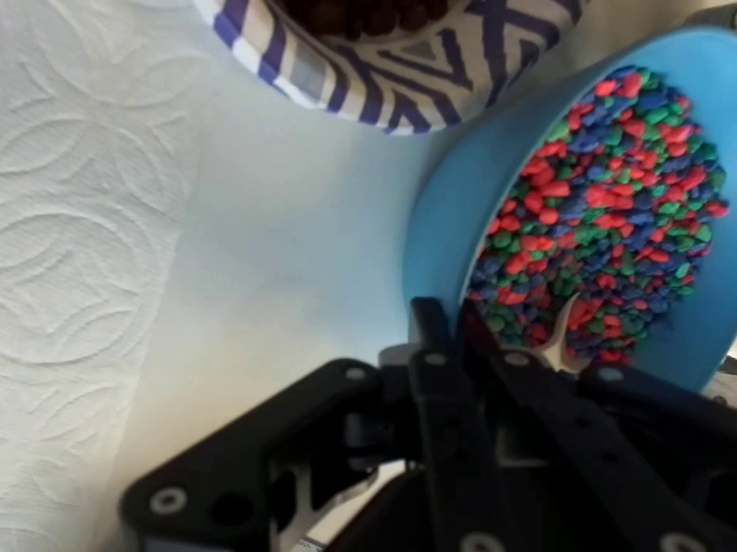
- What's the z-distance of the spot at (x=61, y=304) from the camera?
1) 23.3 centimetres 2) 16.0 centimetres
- 2
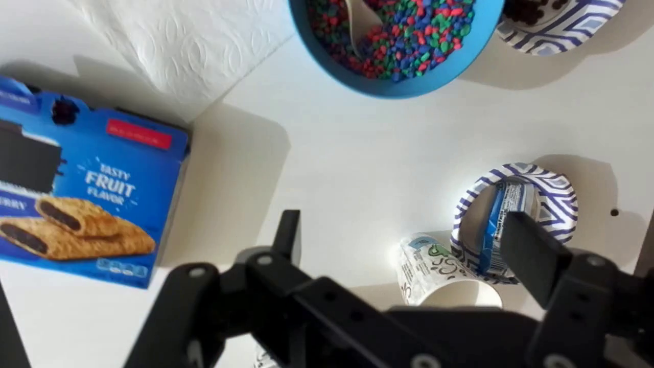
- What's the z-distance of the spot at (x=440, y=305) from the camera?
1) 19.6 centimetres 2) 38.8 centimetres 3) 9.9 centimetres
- 2
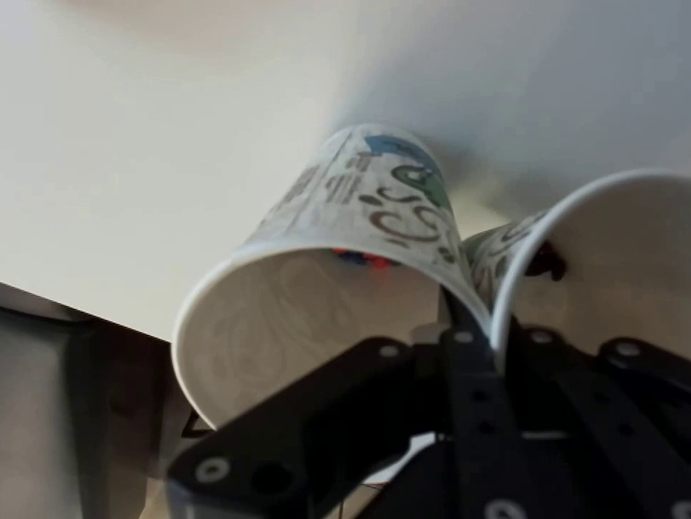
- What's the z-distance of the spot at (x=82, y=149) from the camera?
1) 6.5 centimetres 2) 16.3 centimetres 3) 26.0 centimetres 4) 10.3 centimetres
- 3
